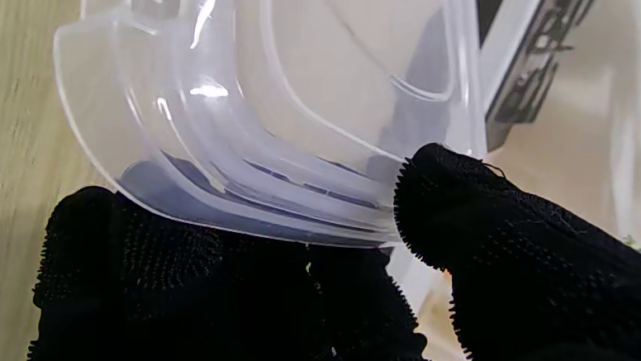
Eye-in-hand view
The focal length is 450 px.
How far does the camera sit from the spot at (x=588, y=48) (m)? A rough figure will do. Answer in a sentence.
That's 0.40 m.
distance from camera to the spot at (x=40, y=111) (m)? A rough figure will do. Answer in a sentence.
The spot at (x=40, y=111) sits about 0.16 m away.
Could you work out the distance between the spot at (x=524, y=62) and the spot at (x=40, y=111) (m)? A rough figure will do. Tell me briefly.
Just about 0.41 m.
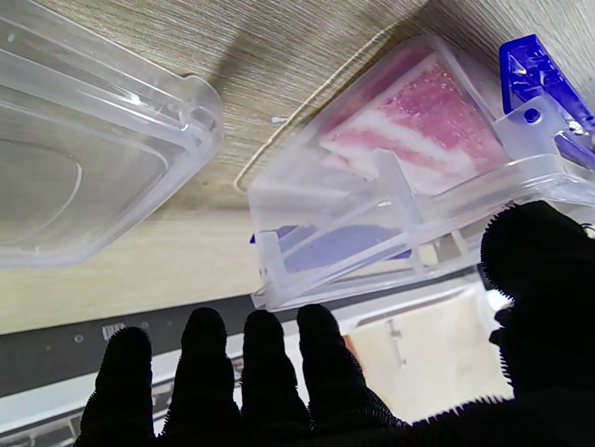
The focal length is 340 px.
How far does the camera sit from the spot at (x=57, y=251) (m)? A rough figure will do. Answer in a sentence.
That's 0.20 m.
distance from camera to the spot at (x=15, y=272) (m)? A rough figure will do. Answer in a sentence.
The spot at (x=15, y=272) sits about 0.21 m away.
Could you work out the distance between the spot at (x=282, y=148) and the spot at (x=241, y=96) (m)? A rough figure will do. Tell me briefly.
Just about 0.03 m.
